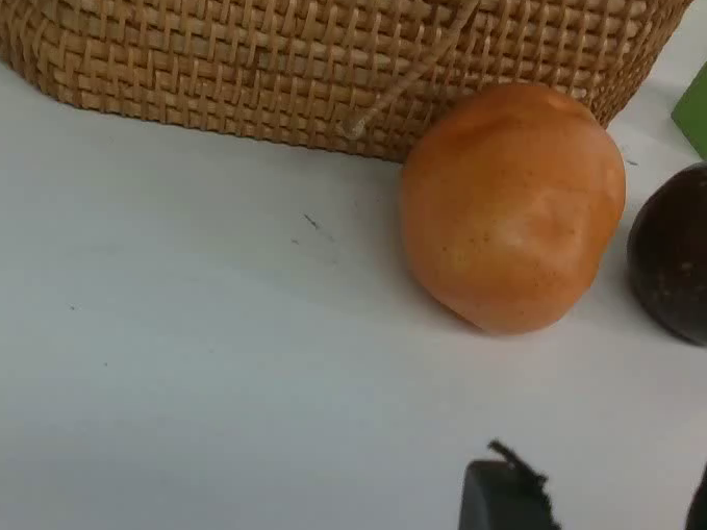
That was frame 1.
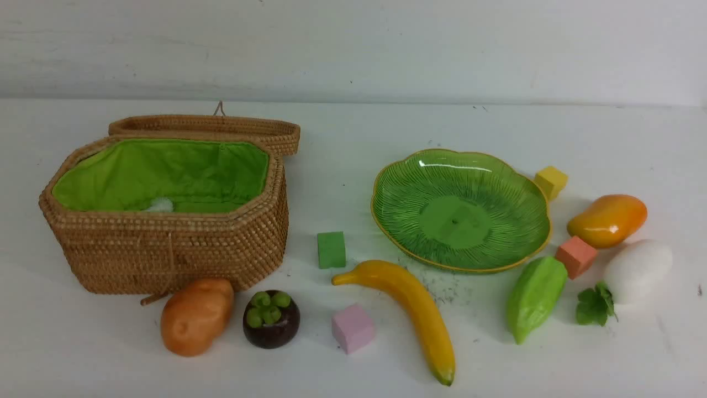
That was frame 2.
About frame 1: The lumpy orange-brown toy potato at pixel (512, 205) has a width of 65mm.
